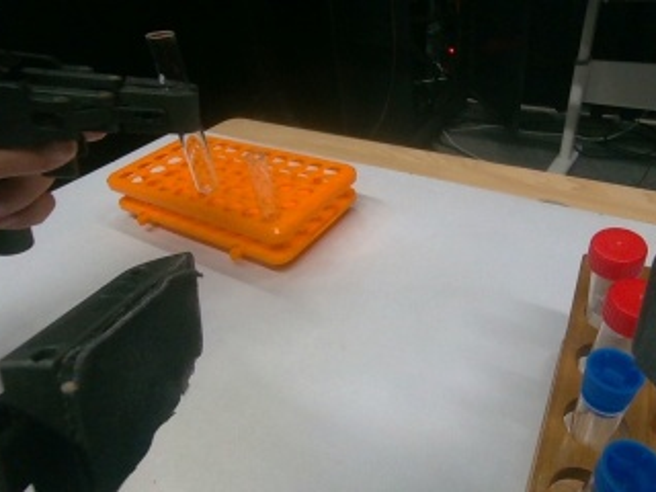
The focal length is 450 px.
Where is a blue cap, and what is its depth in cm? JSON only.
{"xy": [613, 378], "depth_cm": 13.7}
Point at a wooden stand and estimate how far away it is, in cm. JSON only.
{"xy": [570, 454], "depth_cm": 15.7}
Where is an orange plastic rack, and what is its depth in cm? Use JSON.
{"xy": [218, 218], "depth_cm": 38.6}
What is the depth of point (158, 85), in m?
0.255
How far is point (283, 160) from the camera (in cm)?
45.6
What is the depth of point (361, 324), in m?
0.331
